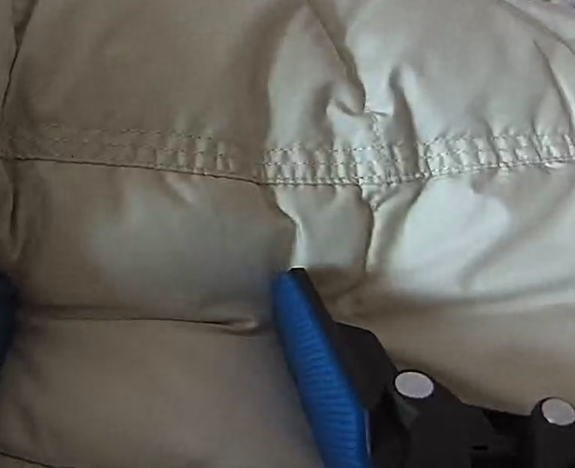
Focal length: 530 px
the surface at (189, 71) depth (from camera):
112 mm
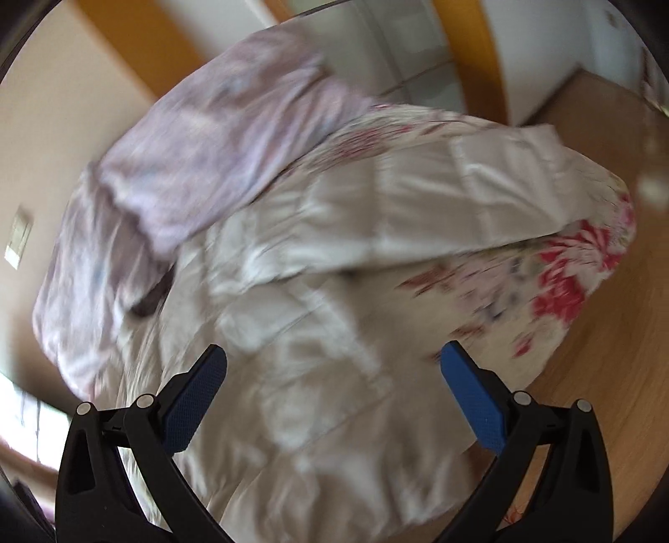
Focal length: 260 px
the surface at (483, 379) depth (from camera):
72 mm
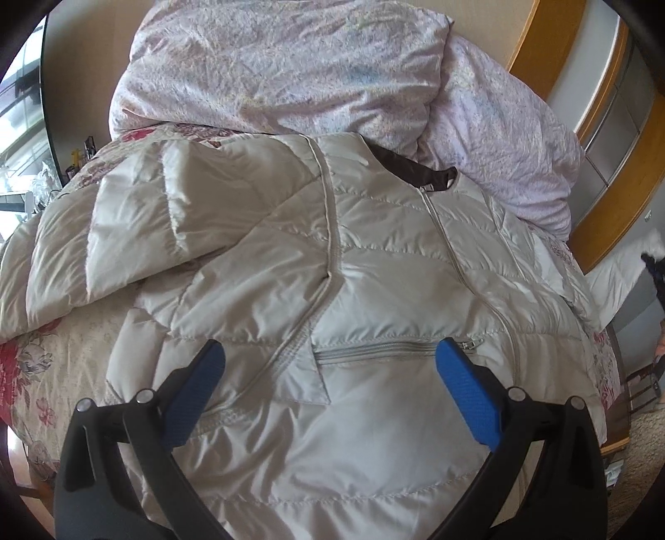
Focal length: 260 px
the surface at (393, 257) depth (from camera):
228 mm
